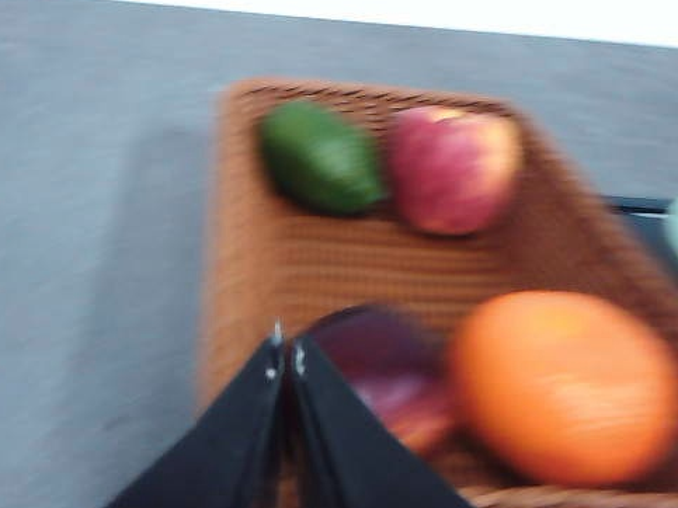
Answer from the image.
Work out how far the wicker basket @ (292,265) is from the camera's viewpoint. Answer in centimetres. 34.0
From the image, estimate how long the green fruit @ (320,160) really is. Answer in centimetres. 8.2
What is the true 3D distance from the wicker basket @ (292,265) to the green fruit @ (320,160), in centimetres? 6.1
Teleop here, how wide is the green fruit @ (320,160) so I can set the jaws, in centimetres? 5.3
